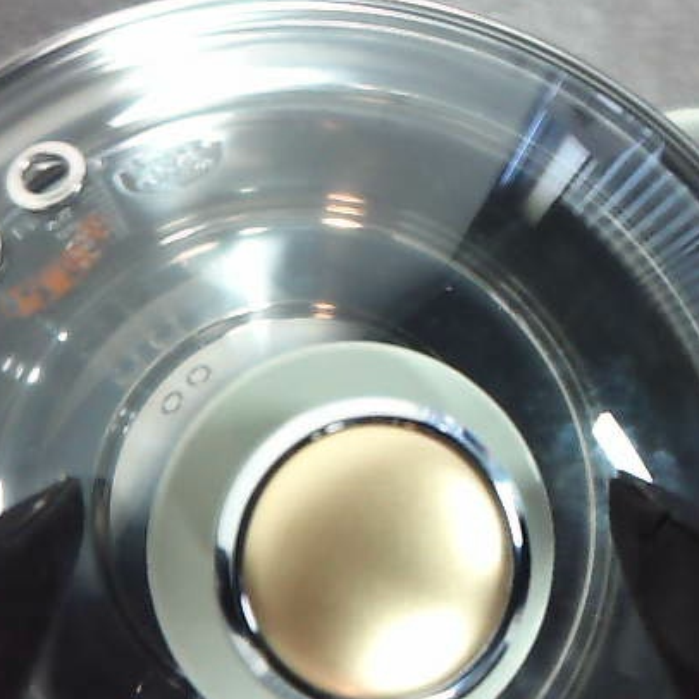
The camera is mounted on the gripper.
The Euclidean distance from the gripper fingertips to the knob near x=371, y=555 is 21 millimeters.
